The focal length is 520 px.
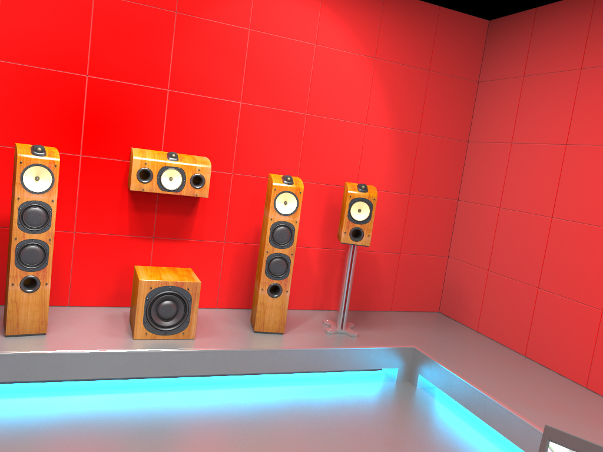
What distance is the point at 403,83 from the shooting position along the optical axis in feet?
13.5

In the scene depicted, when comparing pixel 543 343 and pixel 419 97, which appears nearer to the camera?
pixel 543 343

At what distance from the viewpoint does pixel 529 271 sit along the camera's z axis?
3722 millimetres

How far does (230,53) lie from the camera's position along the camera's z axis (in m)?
3.58

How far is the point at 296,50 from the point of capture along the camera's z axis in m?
3.74

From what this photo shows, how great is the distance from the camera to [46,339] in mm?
2878

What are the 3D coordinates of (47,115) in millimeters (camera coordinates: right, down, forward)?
(-1569, -686, 3226)

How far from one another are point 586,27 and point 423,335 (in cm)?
238

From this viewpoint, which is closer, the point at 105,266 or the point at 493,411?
the point at 493,411

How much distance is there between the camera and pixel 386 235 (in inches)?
169

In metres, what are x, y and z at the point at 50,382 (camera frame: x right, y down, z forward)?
(-1.40, 0.87, 2.92)

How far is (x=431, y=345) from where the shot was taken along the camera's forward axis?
3.68 m

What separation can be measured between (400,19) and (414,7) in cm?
16

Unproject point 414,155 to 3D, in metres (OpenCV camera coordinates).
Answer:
(0.92, -0.57, 4.26)

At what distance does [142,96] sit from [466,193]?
8.81 feet

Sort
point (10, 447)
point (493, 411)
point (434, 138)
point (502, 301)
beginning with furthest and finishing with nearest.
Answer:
point (434, 138)
point (502, 301)
point (493, 411)
point (10, 447)

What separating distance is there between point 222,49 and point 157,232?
52.3 inches

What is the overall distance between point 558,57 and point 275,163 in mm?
2109

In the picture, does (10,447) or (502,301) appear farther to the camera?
(502,301)

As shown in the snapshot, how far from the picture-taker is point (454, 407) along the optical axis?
10.8ft

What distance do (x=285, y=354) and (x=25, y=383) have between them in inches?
57.8

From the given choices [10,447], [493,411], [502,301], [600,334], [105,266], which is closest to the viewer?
[10,447]

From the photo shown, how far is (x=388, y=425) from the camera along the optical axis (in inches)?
116
